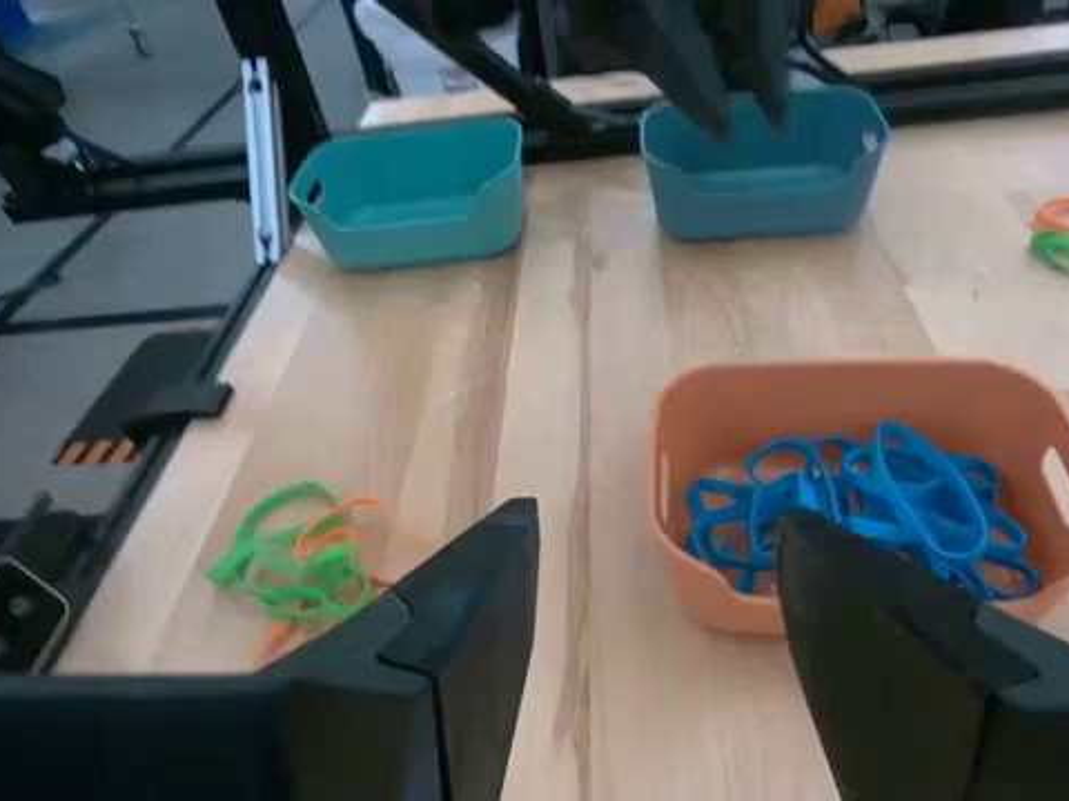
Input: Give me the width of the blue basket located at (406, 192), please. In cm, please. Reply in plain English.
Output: From the image, the width of the blue basket located at (406, 192) is estimated at 14.4 centimeters.
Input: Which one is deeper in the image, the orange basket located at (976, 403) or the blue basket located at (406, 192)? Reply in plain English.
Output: Measured from the camera, the farther of the blue basket located at (406, 192) and the orange basket located at (976, 403) is the blue basket.
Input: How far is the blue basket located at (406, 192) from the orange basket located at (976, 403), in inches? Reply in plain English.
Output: The distance separating the blue basket located at (406, 192) and the orange basket located at (976, 403) is roughly 16.9 inches.
